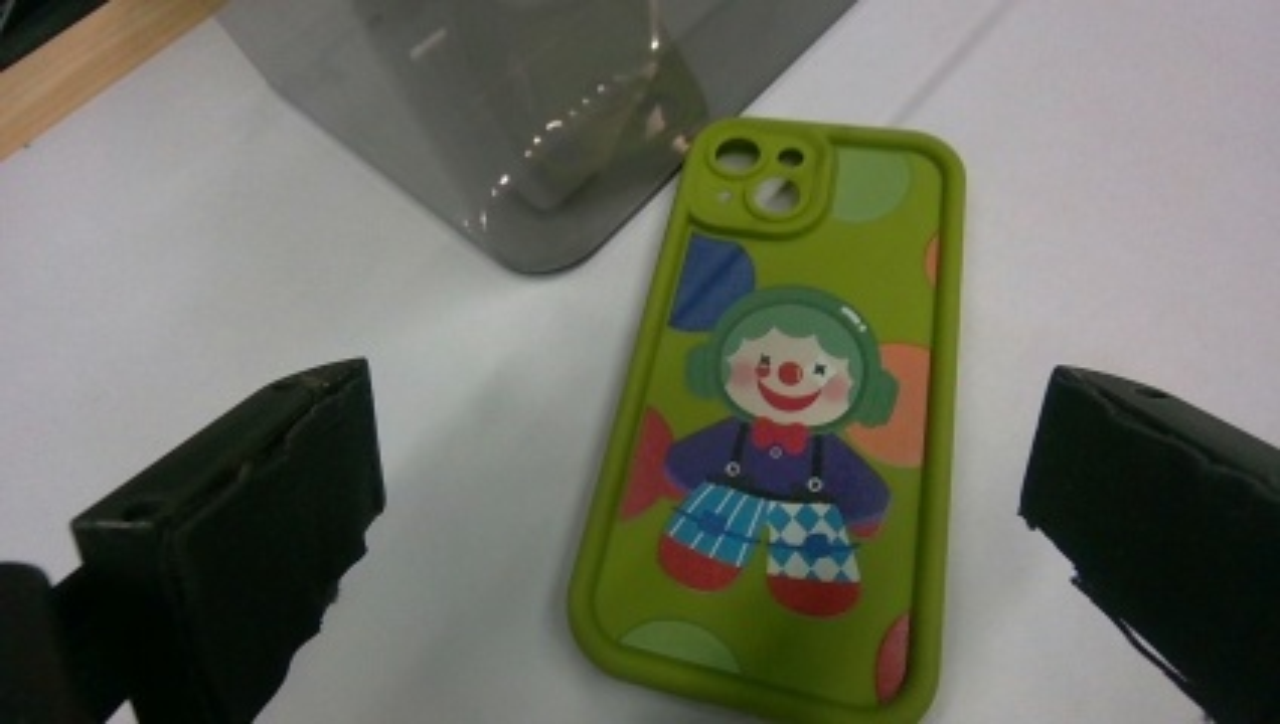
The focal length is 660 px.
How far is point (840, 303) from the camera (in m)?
0.162
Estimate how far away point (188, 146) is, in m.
0.234
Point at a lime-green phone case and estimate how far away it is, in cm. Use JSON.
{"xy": [762, 568], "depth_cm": 13.7}
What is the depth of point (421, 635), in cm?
15.1
